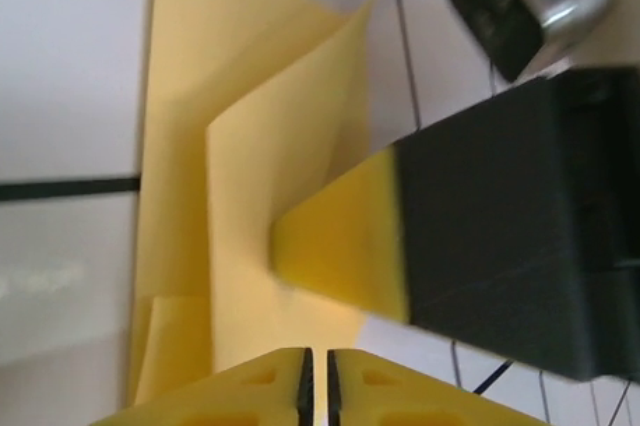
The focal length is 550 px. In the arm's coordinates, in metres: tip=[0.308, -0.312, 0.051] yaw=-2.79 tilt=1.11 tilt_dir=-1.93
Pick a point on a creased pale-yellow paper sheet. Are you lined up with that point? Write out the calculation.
Creased pale-yellow paper sheet: at (229, 28)
Going straight down, the gripper lands at: (162, 364)
Gap right in the picture ≈ 0.013 m
Gap up in the picture ≈ 0.087 m
Picture right, in the arm's axes = (cos(yaw), sin(yaw)) = (cos(-2.79), sin(-2.79)) = (-0.939, -0.344)
Picture up, in the arm's axes = (-sin(yaw), cos(yaw)) = (0.344, -0.939)
Move = gap right · picture right + gap up · picture up = 0.013 · (-0.939, -0.344) + 0.087 · (0.344, -0.939) = (0.018, -0.086) m
Target = tip + move = (0.308, -0.312) + (0.018, -0.086) = (0.326, -0.398) m
Length of the move = √(0.018² + (-0.086)²) = 0.088 m
Lined up (within 0.02 m)? 0.088 ≥ 0.02, so no
